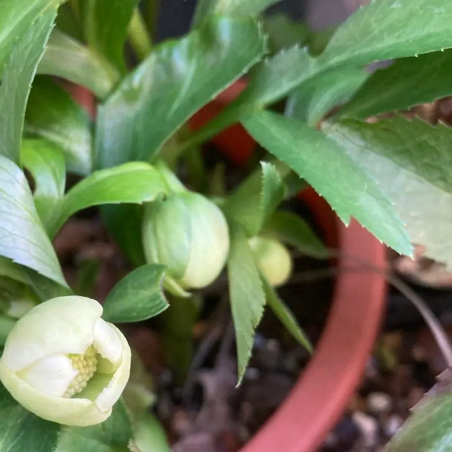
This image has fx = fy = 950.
Weighing the yellow-green stamen cluster at column 83, row 370 against the serrated green leaf at column 173, row 87 for camera distance, the nearer is the yellow-green stamen cluster.
Edge to edge, the green flower bud at column 66, row 361 spans 2.8cm.
The real-world distance between the serrated green leaf at column 173, row 87 and the yellow-green stamen cluster at column 83, row 370 is approximately 8.6cm.
